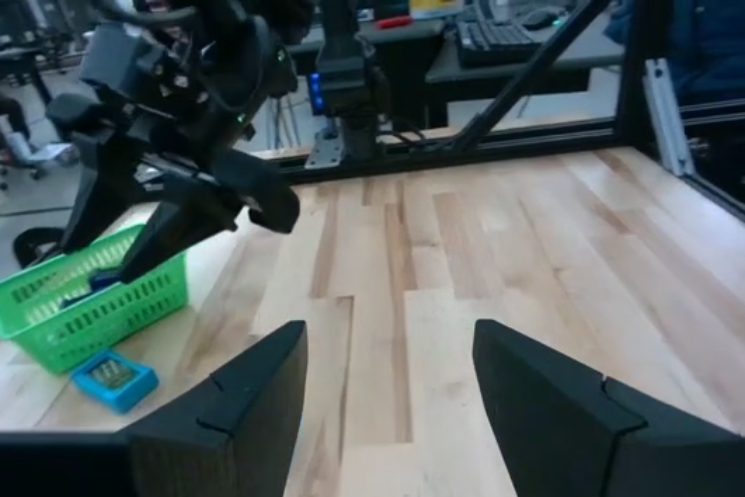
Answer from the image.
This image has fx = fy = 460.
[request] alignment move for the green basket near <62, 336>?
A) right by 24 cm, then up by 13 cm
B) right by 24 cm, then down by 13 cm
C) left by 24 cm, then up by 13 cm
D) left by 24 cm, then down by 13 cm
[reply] D)
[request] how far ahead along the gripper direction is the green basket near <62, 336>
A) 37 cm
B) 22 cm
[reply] B)
